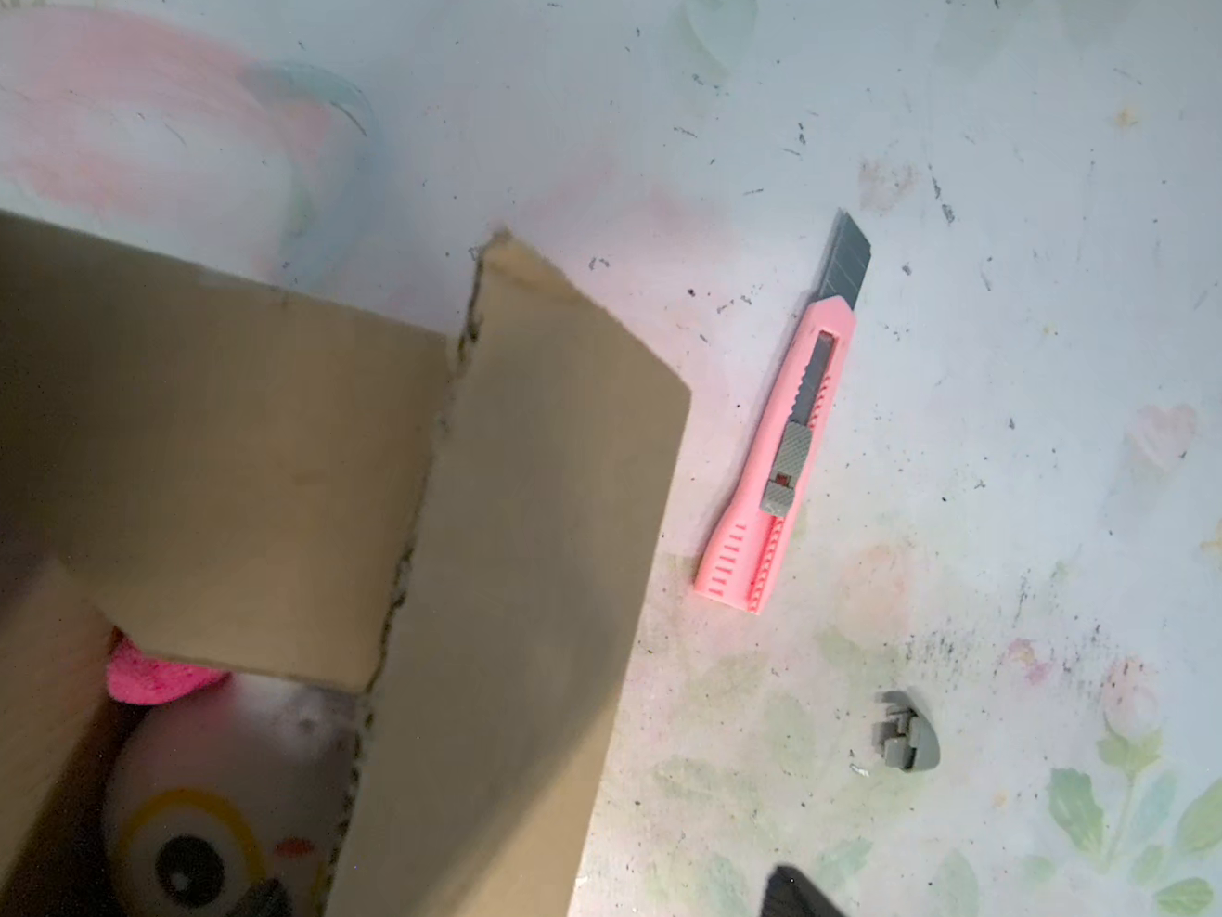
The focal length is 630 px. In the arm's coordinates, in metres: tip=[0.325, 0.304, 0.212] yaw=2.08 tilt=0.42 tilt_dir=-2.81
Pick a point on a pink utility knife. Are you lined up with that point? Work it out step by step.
Pink utility knife: pixel (741, 561)
Where the gripper would land: (480, 637)
Error right in the picture ≈ 0.121 m
Error up in the picture ≈ 0.032 m
Picture right, in the arm's axes = (cos(yaw), sin(yaw)) = (cos(2.08), sin(2.08)) = (-0.487, 0.873)
Picture up, in the arm's axes = (-sin(yaw), cos(yaw)) = (-0.873, -0.487)
Move = error right · picture right + error up · picture up = 0.121 · (-0.487, 0.873) + 0.032 · (-0.873, -0.487) = (-0.087, 0.090) m
Goal = tip + move = (0.325, 0.304) + (-0.087, 0.090) = (0.238, 0.394) m
Distance to move = √((-0.087)² + 0.090²) = 0.125 m
Lined up (within 0.02 m)? 0.125 ≥ 0.02, so no
